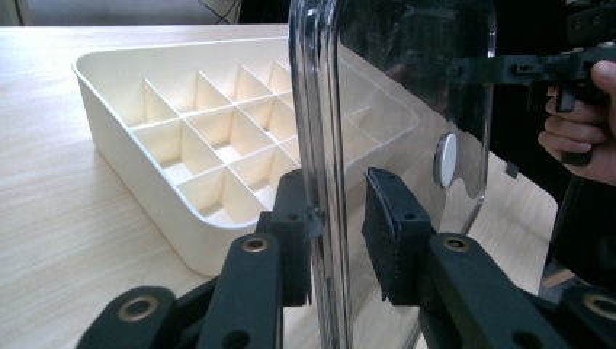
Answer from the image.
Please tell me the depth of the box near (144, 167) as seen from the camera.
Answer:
Roughly 207 mm from the viewpoint.
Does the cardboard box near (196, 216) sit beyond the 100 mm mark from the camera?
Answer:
I can't find the cardboard box in this picture.
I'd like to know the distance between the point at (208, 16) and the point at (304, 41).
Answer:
Close to 2227 mm.
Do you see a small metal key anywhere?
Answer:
no
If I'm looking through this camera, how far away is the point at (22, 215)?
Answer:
It's about 220 mm away.
